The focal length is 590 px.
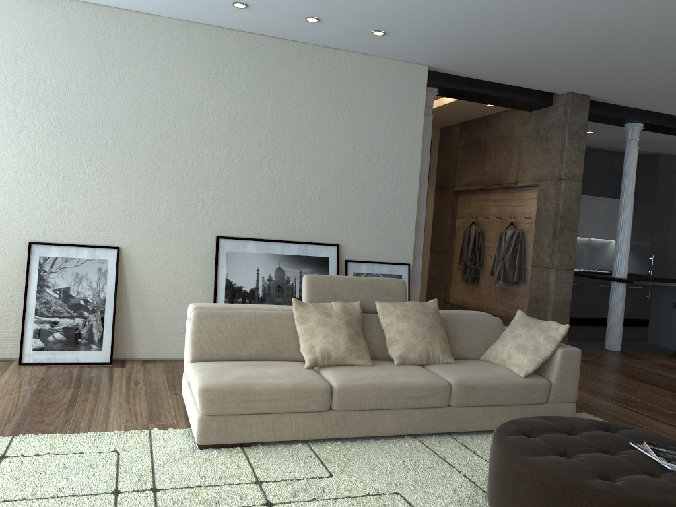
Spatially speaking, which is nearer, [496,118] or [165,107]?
[165,107]

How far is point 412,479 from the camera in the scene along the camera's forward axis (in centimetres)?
301

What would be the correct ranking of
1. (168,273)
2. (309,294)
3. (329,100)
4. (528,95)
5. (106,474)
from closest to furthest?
(106,474) → (309,294) → (168,273) → (329,100) → (528,95)

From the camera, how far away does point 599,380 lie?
572 centimetres

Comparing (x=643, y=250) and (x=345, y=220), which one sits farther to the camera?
(x=643, y=250)

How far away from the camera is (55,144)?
4831 mm

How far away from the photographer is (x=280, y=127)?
5.45 m

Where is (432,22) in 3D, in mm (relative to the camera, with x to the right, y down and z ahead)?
(760, -1863, 4727)

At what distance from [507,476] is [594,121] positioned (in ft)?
19.9

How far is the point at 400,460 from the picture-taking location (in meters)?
3.24

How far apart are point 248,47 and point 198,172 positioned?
123 cm

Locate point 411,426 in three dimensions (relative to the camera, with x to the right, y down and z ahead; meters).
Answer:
(0.45, 1.06, 3.60)

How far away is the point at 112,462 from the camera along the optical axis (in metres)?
2.95

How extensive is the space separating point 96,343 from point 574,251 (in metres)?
5.08

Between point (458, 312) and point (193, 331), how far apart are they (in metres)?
2.06

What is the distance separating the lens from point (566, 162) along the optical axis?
21.5 feet

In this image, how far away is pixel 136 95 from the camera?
5019 millimetres

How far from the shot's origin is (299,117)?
5.50 meters

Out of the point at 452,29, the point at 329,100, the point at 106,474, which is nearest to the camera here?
the point at 106,474

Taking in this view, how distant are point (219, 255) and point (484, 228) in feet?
13.9

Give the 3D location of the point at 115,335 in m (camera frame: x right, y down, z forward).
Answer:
(-1.93, 0.71, 5.08)

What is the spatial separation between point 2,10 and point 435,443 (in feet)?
15.2

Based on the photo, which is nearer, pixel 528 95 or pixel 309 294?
pixel 309 294
